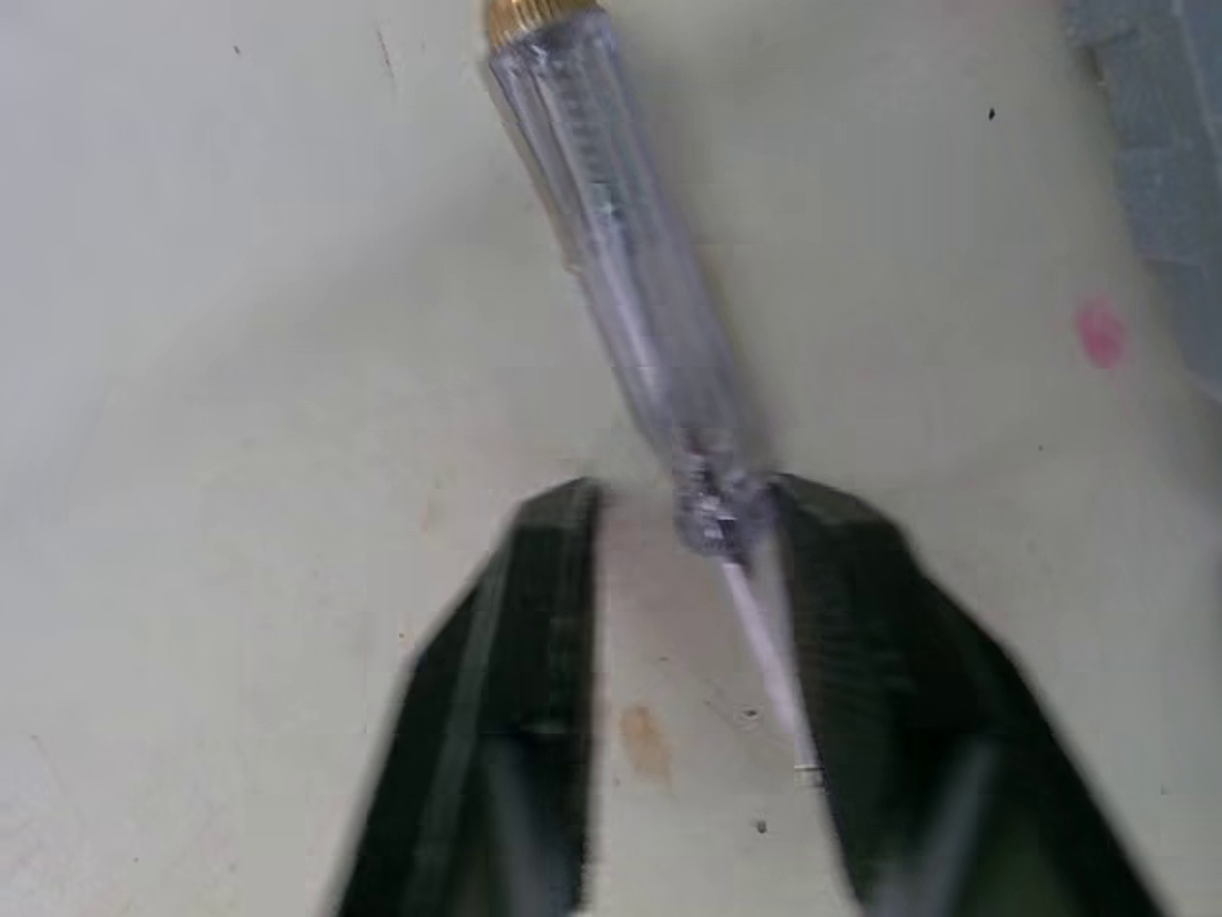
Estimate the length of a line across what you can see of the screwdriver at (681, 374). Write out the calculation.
True size ≈ 1.4 cm
Edges: (625, 395), (730, 356)
Size in pixels = √((730 - 625)² + (395 - 356)²) = 112 px
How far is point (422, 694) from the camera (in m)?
0.07
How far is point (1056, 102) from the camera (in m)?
0.09
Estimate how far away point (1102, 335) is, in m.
0.10
